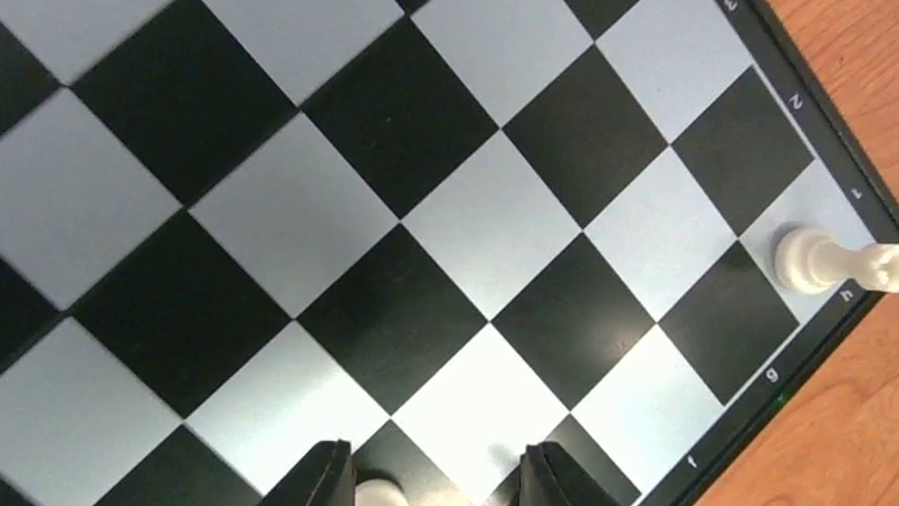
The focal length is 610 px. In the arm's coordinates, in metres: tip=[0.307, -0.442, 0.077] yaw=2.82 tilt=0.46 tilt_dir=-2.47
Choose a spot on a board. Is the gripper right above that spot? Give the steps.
Board: at (329, 117)
Going straight down, the gripper lands at: (388, 401)
Offset right in the picture ≈ -0.013 m
Offset up in the picture ≈ 0.063 m
Picture right, in the arm's axes = (cos(yaw), sin(yaw)) = (cos(2.82), sin(2.82)) = (-0.949, 0.316)
Picture up, in the arm's axes = (-sin(yaw), cos(yaw)) = (-0.316, -0.949)
Move = offset right × picture right + offset up × picture up = -0.013 × (-0.949, 0.316) + 0.063 × (-0.316, -0.949) = (-0.008, -0.064) m
Target = tip + move = (0.307, -0.442) + (-0.008, -0.064) = (0.299, -0.506) m
Length of the move = √((-0.008)² + (-0.064)²) = 0.064 m
Lined up (within 0.02 m)? 0.064 ≥ 0.02, so no
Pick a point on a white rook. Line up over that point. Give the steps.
White rook: at (839, 263)
Going straight down, the gripper lands at: (388, 401)
Offset right in the picture ≈ 0.108 m
Offset up in the picture ≈ 0.030 m
Picture right, in the arm's axes = (cos(yaw), sin(yaw)) = (cos(2.82), sin(2.82)) = (-0.949, 0.316)
Picture up, in the arm's axes = (-sin(yaw), cos(yaw)) = (-0.316, -0.949)
Move = offset right × picture right + offset up × picture up = 0.108 × (-0.949, 0.316) + 0.030 × (-0.316, -0.949) = (-0.112, 0.006) m
Target = tip + move = (0.307, -0.442) + (-0.112, 0.006) = (0.195, -0.436) m
Length of the move = √((-0.112)² + 0.006²) = 0.112 m
Already lined up (within 0.02 m)? 0.112 ≥ 0.02, so no
